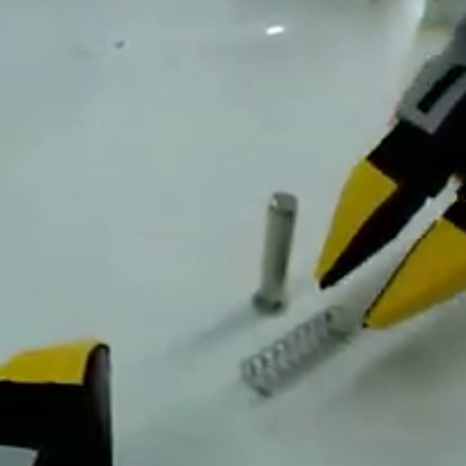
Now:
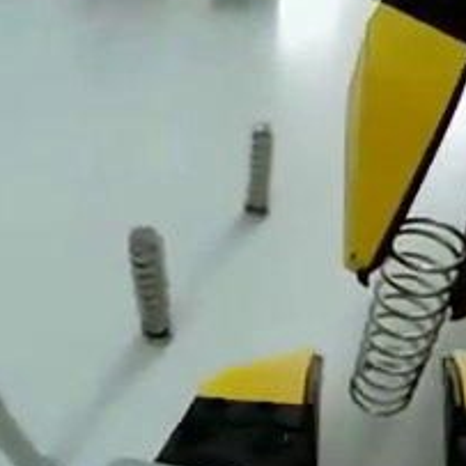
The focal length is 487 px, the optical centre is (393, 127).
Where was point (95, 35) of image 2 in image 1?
[321, 27]
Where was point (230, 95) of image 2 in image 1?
hidden
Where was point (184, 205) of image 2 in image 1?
hidden
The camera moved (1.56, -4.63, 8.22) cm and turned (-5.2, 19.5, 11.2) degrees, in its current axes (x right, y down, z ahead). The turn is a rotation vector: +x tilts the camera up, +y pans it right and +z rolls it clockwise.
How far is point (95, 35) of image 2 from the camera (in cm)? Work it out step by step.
In image 1: (321, 27)
Lens distortion: too large to triangulate
Depth by eye ≈ 54.0 cm
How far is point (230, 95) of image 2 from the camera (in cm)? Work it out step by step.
In image 1: hidden, so can't triangulate
Depth by eye ≈ 44.0 cm
